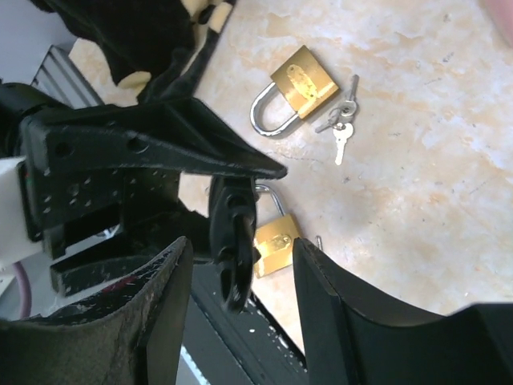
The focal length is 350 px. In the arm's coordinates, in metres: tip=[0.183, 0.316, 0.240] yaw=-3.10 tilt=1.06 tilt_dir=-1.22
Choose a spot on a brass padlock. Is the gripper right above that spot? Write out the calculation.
Brass padlock: pixel (307, 86)
Going straight down, the gripper lands at: (355, 238)
Error right in the picture ≈ -0.040 m
Error up in the picture ≈ 0.160 m
Picture right, in the arm's axes = (cos(yaw), sin(yaw)) = (cos(-3.10), sin(-3.10)) = (-0.999, -0.042)
Picture up, in the arm's axes = (-sin(yaw), cos(yaw)) = (0.042, -0.999)
Move = error right × picture right + error up × picture up = -0.040 × (-0.999, -0.042) + 0.160 × (0.042, -0.999) = (0.047, -0.158) m
Target = tip + move = (0.183, 0.316) + (0.047, -0.158) = (0.230, 0.158) m
Length of the move = √(0.047² + (-0.158)²) = 0.165 m
Lined up (within 0.02 m)? 0.165 ≥ 0.02, so no
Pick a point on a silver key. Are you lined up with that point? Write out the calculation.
Silver key: pixel (342, 134)
Going straight down, the gripper lands at: (355, 238)
Error right in the picture ≈ -0.009 m
Error up in the picture ≈ 0.107 m
Picture right, in the arm's axes = (cos(yaw), sin(yaw)) = (cos(-3.10), sin(-3.10)) = (-0.999, -0.042)
Picture up, in the arm's axes = (-sin(yaw), cos(yaw)) = (0.042, -0.999)
Move = error right × picture right + error up × picture up = -0.009 × (-0.999, -0.042) + 0.107 × (0.042, -0.999) = (0.013, -0.107) m
Target = tip + move = (0.183, 0.316) + (0.013, -0.107) = (0.196, 0.209) m
Length of the move = √(0.013² + (-0.107)²) = 0.108 m
Lined up (within 0.02 m)? 0.108 ≥ 0.02, so no
